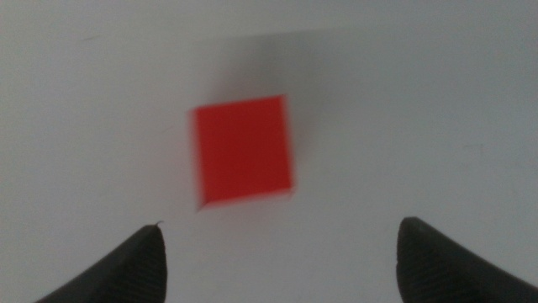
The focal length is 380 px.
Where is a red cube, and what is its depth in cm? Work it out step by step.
Location: (241, 126)
Edge pixels: (238, 101), (248, 196)
Apparent size = √((248 - 238)² + (196 - 101)²) = 96 px
True size ≈ 5.0 cm
Distance = focal length × true size / apparent size = 380 × 5.0 / 96 = 19.8 cm
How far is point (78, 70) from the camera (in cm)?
23.8
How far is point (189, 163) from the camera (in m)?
0.243
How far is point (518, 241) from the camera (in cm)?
26.5
